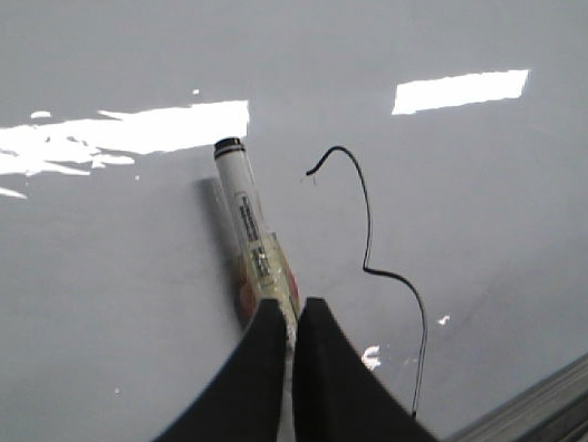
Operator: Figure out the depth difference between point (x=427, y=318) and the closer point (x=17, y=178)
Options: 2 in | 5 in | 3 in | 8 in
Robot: 3 in
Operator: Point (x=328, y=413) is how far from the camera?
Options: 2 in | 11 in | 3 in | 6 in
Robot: 3 in
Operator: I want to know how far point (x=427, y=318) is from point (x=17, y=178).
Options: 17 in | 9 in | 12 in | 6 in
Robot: 9 in
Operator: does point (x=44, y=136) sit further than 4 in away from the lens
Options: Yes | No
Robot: Yes
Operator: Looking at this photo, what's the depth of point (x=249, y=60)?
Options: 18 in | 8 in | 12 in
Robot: 12 in
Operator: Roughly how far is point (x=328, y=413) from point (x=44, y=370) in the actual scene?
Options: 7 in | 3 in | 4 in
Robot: 7 in
